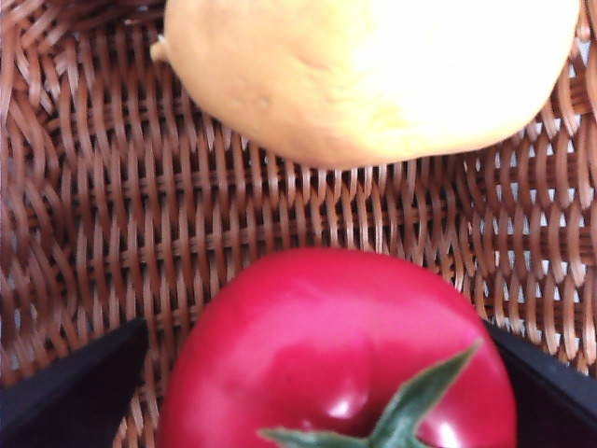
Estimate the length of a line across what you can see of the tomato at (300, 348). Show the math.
True size ≈ 6.3 cm
Endpoints: (183, 348), (495, 348)
Apparent size = 495 - 183 = 312 px
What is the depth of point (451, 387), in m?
0.076
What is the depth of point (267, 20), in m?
0.077
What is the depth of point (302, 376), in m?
0.074
